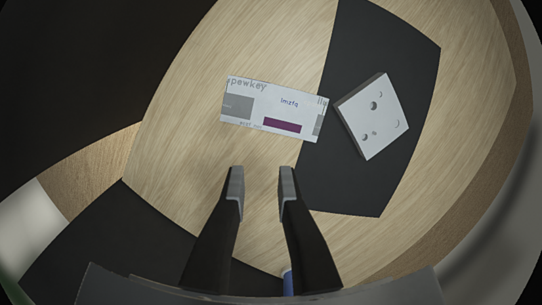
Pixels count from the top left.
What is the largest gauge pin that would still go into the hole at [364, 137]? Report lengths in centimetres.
1.4
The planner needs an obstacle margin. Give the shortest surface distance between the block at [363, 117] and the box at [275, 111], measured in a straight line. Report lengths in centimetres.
2.0
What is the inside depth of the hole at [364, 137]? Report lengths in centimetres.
1.0
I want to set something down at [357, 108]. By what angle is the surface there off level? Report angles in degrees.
0
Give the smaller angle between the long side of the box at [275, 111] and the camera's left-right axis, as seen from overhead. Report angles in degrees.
13
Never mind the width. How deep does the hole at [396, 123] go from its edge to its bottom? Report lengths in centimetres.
0.3
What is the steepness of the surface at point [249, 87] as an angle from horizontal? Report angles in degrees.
0
